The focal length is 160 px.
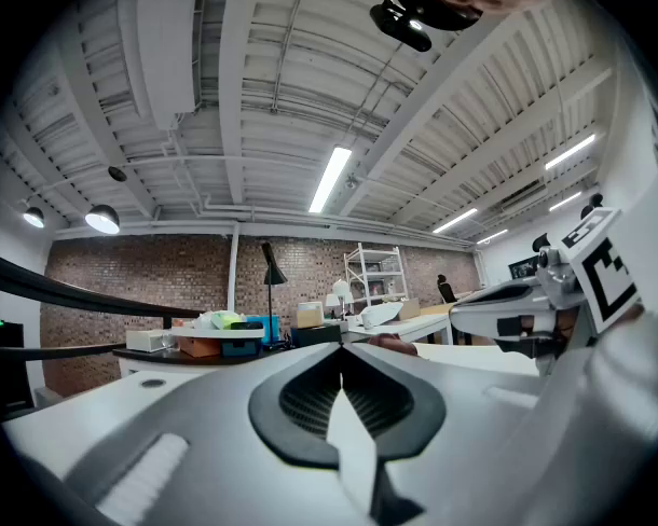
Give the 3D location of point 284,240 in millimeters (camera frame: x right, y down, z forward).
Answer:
(-841, -416, 3015)

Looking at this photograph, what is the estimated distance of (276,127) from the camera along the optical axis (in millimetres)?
1604

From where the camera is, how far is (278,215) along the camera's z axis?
107.58 inches

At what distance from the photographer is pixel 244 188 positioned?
2.464 metres

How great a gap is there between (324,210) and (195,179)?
2.361 meters

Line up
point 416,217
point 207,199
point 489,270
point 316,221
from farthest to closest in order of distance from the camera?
1. point 489,270
2. point 416,217
3. point 316,221
4. point 207,199

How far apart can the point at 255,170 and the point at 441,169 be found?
3122 millimetres

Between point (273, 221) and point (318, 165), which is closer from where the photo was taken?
point (318, 165)

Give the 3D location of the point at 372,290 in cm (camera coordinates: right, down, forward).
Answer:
(85.4, 54.1, 310.8)

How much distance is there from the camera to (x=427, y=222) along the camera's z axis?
4.140 metres

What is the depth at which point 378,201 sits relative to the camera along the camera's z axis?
3172 millimetres

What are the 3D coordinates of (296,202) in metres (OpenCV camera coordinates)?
(-0.631, -1.163, 2.997)

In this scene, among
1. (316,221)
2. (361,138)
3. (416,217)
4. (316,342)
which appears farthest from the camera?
(416,217)

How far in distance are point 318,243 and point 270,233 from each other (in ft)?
3.127

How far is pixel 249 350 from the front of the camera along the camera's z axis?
565 millimetres

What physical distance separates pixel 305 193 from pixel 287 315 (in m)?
2.145

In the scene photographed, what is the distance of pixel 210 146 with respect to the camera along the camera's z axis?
1.594m

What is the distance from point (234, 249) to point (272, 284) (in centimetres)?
213.9

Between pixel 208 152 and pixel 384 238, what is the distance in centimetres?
381.0

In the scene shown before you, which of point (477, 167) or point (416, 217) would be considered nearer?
point (477, 167)

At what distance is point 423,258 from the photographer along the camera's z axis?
428.0 centimetres

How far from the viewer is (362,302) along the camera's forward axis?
3.050 m

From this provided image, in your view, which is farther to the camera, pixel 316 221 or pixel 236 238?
pixel 316 221
